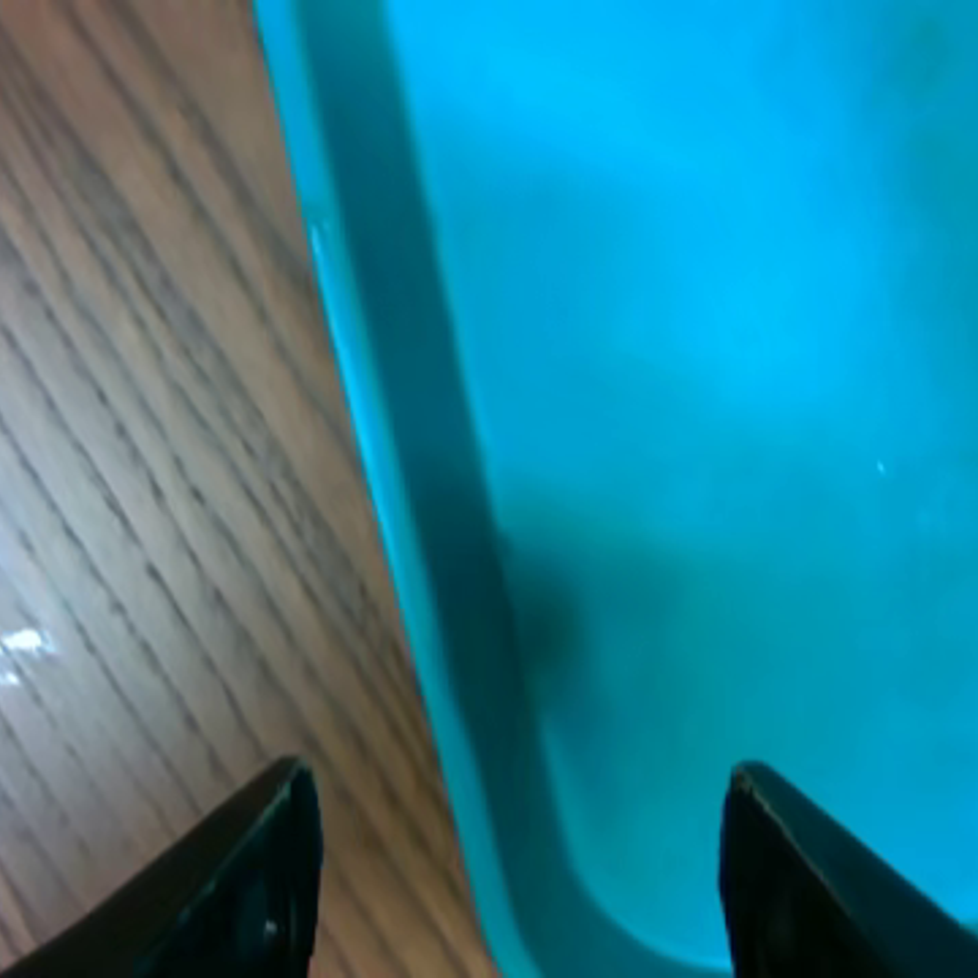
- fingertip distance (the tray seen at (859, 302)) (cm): 9.3
